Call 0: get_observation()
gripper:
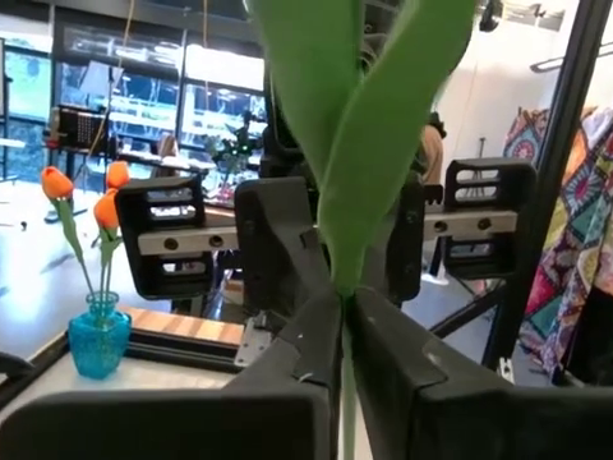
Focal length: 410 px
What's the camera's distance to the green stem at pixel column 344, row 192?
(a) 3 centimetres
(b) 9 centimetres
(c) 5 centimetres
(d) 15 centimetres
(b)
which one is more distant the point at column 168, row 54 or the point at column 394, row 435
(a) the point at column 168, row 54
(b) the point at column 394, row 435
(a)
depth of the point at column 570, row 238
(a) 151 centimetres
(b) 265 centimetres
(b)
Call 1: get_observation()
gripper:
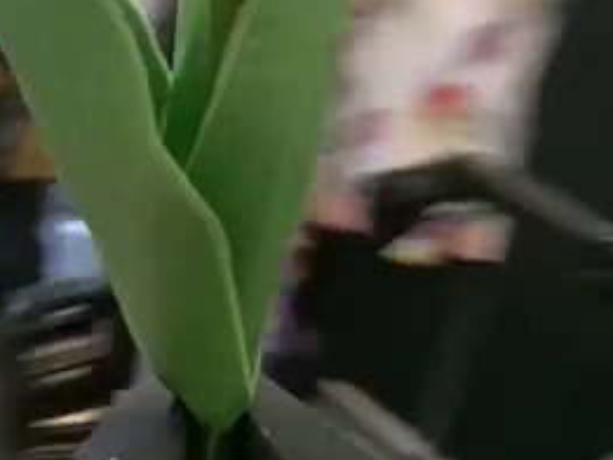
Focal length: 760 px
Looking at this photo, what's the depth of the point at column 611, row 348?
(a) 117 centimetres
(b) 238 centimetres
(b)
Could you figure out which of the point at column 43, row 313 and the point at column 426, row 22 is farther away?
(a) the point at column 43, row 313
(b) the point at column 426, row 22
(b)
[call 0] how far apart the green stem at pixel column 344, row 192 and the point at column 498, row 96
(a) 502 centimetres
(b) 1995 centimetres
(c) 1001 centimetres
(a)
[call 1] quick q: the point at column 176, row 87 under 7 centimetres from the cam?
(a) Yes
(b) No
(b)
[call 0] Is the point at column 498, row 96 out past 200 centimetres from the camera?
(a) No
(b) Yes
(b)
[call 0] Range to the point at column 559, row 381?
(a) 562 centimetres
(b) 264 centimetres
(b)
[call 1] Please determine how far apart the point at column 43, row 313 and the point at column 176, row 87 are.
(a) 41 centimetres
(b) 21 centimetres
(b)
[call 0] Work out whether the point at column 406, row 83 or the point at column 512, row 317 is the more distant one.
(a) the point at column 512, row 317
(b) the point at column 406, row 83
(a)
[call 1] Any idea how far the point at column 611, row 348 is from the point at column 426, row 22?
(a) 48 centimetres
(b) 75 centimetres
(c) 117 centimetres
(c)
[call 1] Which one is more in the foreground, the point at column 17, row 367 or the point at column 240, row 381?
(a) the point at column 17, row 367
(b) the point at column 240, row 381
(b)
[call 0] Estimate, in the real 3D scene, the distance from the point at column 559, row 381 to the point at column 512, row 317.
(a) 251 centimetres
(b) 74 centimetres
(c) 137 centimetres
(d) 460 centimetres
(a)
